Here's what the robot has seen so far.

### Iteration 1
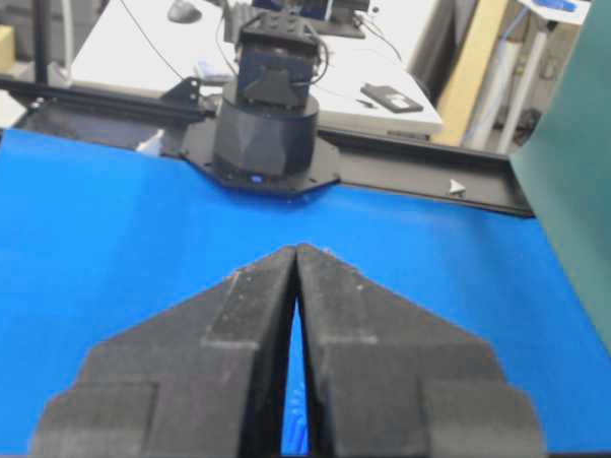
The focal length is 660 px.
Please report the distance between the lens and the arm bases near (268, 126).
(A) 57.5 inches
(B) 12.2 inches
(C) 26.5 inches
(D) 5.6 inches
C
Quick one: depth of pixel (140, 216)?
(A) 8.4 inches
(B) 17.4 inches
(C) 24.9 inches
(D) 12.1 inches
C

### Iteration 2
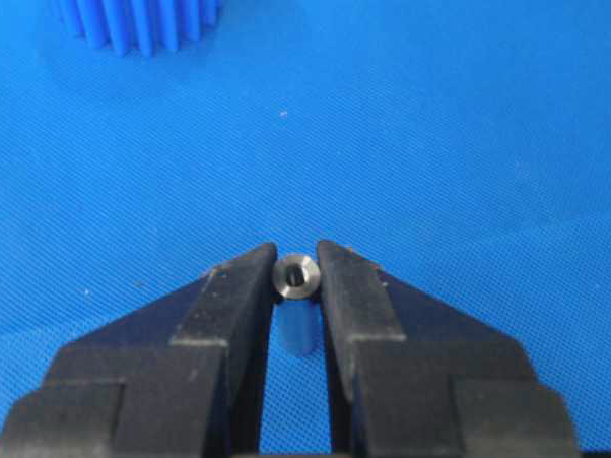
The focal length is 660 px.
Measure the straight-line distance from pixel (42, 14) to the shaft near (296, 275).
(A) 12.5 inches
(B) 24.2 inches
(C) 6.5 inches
C
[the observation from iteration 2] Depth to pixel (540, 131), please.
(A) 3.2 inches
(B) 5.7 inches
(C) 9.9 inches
C

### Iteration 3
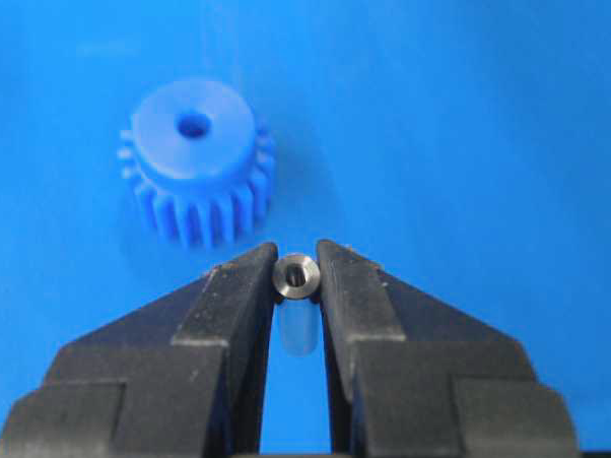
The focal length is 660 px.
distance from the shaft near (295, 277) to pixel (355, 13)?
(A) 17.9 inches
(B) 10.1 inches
B
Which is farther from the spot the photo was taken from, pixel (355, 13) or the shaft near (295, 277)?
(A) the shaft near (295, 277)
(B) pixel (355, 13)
B
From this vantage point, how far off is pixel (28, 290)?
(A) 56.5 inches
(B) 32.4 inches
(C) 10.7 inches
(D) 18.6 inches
C
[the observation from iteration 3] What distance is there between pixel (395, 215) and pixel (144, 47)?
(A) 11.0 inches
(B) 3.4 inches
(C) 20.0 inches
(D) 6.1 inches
D
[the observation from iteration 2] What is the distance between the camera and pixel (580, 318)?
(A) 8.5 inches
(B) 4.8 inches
A
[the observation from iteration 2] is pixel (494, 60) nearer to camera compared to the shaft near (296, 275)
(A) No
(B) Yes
A
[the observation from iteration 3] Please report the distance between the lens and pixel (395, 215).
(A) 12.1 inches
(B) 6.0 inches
A
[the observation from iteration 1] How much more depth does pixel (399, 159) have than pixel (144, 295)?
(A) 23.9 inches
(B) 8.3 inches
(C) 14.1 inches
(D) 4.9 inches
C
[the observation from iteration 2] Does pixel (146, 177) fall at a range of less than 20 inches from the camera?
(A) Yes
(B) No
A
